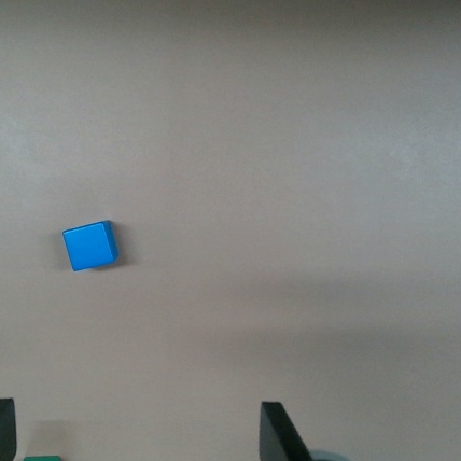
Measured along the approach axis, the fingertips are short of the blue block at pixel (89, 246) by 32.7 cm.
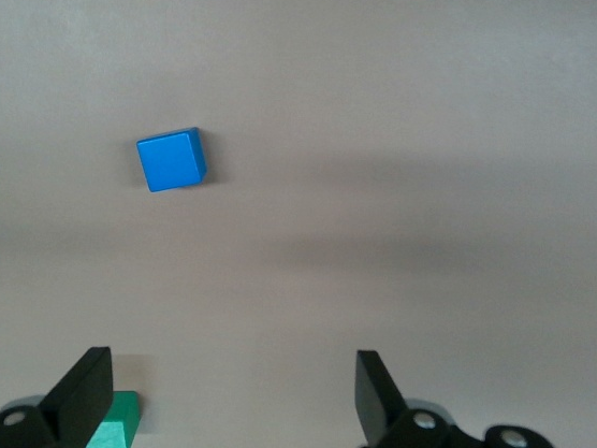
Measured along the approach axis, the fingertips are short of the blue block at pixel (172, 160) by 22.7 cm.
